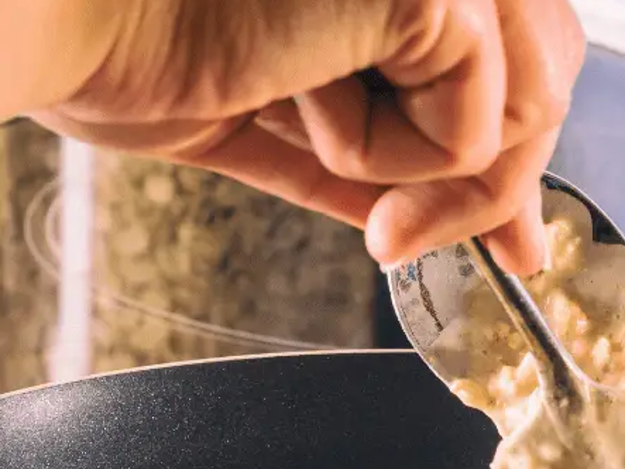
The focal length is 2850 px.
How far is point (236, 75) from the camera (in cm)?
51.4
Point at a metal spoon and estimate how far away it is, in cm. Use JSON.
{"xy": [474, 266], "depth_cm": 62.8}
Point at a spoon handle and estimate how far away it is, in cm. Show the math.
Location: (525, 319)
Edge pixels: (473, 238), (574, 393)
Span in pixels = sqrt((574 - 473)^2 + (393 - 238)^2) = 185 px
Physical span ≈ 3.8 cm
Distance = focal length * physical span / span in pixels = 2850 * 3.8 / 185 = 58.5 cm
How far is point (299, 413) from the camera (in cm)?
70.4
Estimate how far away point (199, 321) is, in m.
0.817
